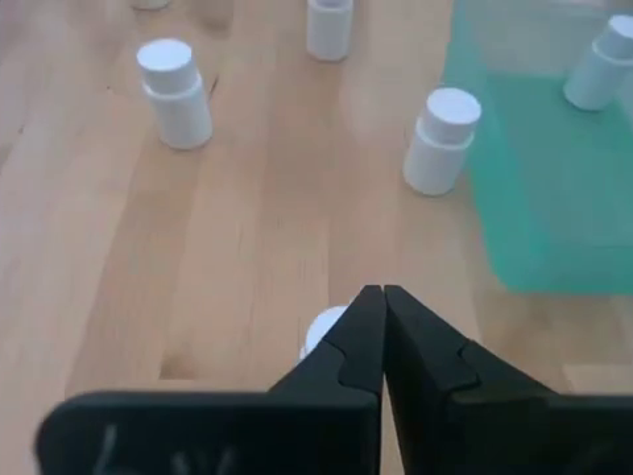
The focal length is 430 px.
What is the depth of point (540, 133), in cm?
36.3
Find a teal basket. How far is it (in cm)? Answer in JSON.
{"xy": [619, 189], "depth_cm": 33.3}
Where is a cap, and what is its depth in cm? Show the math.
Location: (164, 54)
Opposite edges: (160, 40), (175, 93)
Apparent size = √((175 - 160)² + (93 - 40)²) = 55 px
Physical size ≈ 3.6 cm
Distance from the camera = focal length · physical size / apparent size = 430 · 3.6 / 55 = 28.1 cm
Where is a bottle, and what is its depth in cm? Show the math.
Location: (449, 119)
Opposite edges: (423, 192), (458, 88)
Apparent size = √((458 - 423)² + (192 - 88)²) = 110 px
Physical size ≈ 7.4 cm
Distance from the camera = focal length · physical size / apparent size = 430 · 7.4 / 110 = 28.9 cm
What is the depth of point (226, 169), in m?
0.312
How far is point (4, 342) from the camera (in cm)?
23.0
